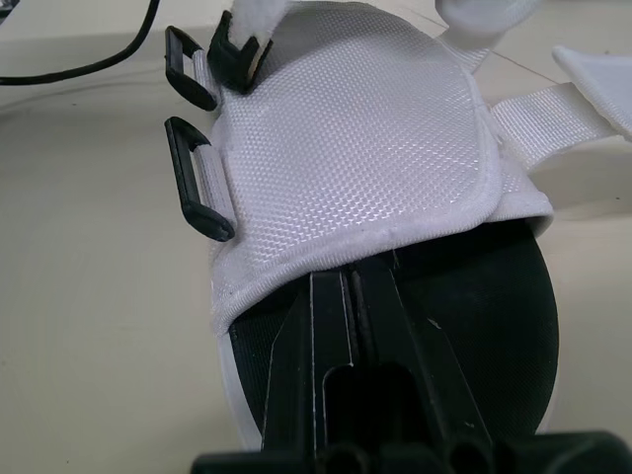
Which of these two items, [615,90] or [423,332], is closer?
[423,332]

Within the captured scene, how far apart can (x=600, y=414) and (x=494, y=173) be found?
2.52 inches

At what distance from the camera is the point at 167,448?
8.5 centimetres

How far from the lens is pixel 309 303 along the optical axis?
0.07 meters

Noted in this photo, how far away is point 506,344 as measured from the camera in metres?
0.10

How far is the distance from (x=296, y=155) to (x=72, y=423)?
8.1cm

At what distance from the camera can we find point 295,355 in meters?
0.06

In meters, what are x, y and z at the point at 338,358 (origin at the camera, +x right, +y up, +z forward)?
(0.003, -0.019, 0.060)

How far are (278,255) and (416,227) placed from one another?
2.9cm

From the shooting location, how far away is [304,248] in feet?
0.26

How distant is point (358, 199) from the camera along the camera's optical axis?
0.276 feet

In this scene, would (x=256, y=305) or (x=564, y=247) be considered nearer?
(x=256, y=305)

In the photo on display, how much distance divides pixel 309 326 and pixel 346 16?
0.326 ft

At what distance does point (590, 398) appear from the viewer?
9.5 centimetres

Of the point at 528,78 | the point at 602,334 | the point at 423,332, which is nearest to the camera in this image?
the point at 423,332

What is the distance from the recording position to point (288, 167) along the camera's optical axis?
0.09 m

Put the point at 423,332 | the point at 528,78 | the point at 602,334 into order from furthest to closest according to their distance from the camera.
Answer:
the point at 528,78, the point at 602,334, the point at 423,332

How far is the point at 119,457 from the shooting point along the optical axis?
8.3 cm

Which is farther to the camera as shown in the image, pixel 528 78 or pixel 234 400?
pixel 528 78

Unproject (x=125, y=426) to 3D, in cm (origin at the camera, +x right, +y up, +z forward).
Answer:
(-4.3, -4.2, 8.8)

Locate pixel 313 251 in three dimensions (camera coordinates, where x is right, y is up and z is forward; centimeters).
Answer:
(-0.1, -0.2, 8.0)

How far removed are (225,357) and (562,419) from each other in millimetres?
83

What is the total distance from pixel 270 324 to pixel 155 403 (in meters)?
0.03
